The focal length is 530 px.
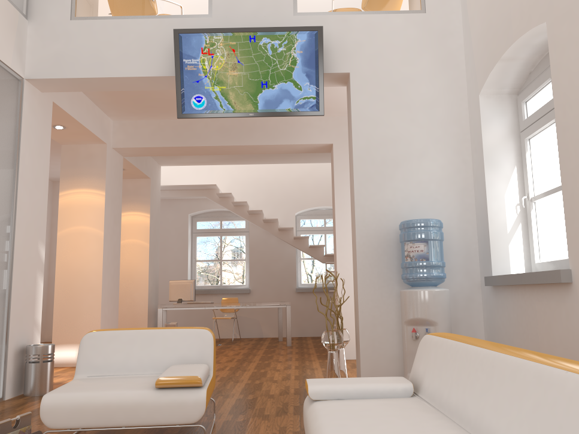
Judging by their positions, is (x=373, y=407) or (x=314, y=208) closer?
(x=373, y=407)

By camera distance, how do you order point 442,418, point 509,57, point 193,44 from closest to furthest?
point 442,418
point 509,57
point 193,44

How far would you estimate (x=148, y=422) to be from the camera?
2984 mm

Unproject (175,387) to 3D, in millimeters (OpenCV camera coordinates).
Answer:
(-654, 977, 3065)

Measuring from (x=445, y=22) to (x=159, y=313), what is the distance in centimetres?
627

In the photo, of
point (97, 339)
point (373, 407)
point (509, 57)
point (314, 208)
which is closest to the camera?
point (373, 407)

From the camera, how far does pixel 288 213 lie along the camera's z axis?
11406mm

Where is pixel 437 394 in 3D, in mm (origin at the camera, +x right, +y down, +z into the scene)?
(669, 801, 2389)

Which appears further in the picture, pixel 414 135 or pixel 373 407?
pixel 414 135

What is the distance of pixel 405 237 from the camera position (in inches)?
178

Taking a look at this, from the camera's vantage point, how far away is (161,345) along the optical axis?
3.66 metres

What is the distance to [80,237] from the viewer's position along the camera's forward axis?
720 cm

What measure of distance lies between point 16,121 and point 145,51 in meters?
1.38

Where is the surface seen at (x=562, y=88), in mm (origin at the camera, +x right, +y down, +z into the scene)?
(1695, -795, 3272)

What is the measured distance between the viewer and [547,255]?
4.54 m

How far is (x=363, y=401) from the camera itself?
8.36 ft

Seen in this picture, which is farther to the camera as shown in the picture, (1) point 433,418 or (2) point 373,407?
(2) point 373,407

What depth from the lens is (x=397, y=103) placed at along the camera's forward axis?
5071 millimetres

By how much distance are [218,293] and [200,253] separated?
8.31ft

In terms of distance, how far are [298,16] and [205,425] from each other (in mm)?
3803

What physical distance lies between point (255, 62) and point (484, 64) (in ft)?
6.74

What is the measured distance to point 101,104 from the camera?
6.99 m

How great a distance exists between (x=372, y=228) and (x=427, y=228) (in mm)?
590
